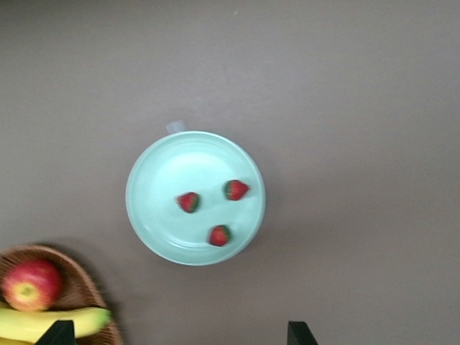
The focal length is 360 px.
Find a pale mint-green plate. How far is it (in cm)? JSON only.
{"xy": [186, 161], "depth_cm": 53.1}
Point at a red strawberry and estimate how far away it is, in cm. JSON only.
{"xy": [188, 202], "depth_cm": 51.6}
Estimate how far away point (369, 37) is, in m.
0.500
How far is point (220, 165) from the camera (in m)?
0.530
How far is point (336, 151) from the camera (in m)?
0.524
